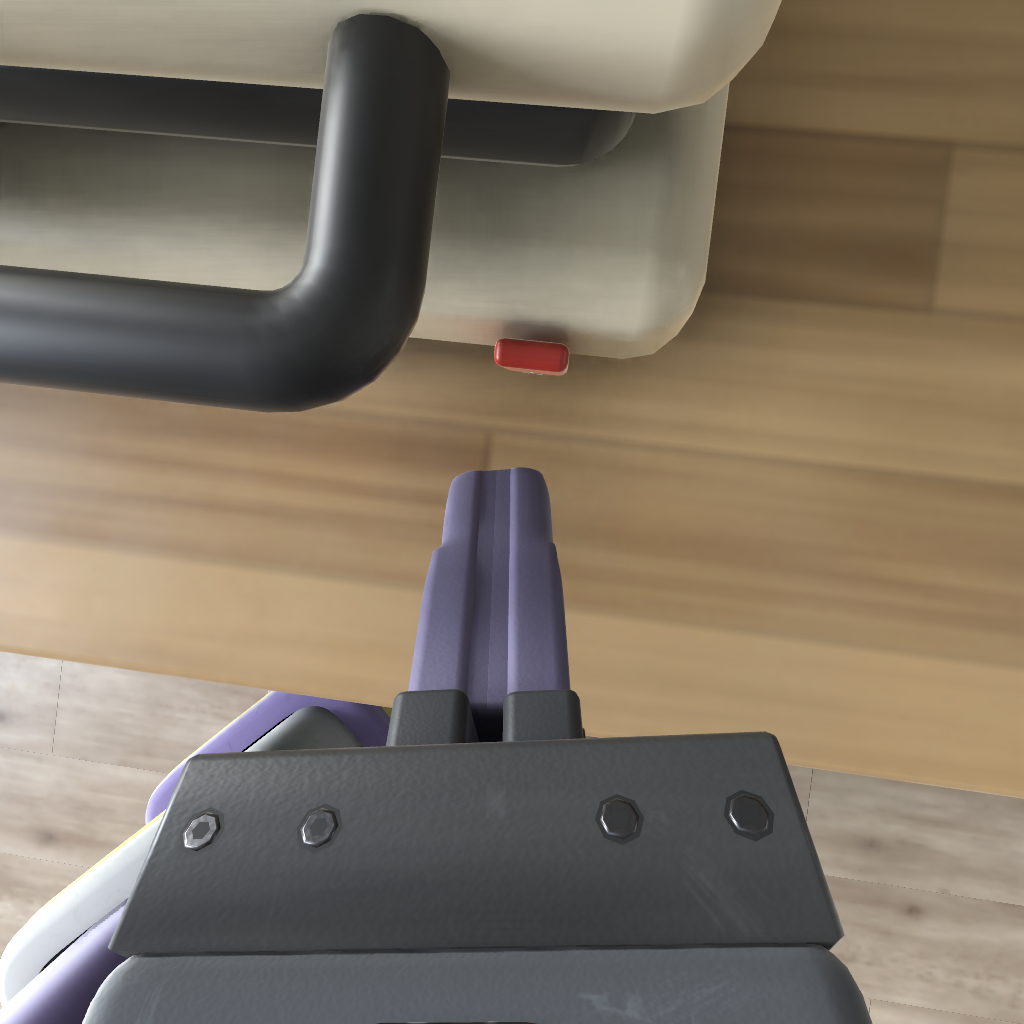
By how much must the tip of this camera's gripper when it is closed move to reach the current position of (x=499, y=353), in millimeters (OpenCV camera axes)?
(0, -31, -4)

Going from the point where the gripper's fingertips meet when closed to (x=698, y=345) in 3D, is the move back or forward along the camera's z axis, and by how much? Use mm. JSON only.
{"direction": "forward", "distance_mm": 33}

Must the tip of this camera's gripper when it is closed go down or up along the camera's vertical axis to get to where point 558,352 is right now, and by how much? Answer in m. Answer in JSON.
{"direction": "up", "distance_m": 0.031}

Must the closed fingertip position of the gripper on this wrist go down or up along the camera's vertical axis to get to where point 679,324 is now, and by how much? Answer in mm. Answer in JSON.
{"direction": "up", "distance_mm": 38}

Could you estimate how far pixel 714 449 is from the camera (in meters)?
0.163

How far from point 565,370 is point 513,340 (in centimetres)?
1.5

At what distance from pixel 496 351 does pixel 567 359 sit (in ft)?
0.050

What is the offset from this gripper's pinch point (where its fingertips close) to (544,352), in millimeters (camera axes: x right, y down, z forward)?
(9, -31, -5)

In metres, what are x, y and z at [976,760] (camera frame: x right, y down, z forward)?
(0.124, 0.066, 0.159)

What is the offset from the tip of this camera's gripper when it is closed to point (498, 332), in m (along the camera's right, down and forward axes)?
(-0.001, -0.038, 0.005)

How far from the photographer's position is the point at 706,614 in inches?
6.43

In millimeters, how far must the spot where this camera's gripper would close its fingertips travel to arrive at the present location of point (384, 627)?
63

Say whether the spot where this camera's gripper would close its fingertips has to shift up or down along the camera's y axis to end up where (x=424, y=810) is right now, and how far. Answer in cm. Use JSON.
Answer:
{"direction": "down", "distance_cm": 3.5}

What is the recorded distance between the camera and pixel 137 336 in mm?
74

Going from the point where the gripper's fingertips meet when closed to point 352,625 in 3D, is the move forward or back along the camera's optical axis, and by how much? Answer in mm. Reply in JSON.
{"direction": "forward", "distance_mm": 40}

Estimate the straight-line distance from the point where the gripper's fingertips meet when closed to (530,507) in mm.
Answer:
18

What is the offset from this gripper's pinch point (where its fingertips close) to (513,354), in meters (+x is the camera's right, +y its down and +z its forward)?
(0.003, -0.030, -0.004)

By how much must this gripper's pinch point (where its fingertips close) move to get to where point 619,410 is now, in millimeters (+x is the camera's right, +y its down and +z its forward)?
(32, -25, 34)

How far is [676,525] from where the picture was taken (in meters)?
0.164
